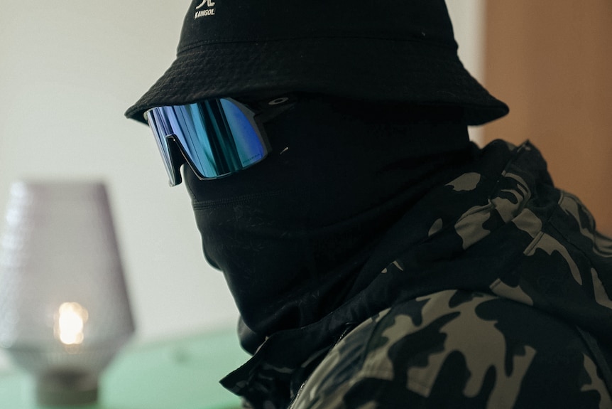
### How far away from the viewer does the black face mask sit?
Its depth is about 830 millimeters.

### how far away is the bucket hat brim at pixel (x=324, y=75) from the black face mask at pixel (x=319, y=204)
~103 millimeters

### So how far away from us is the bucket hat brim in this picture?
791 millimeters.

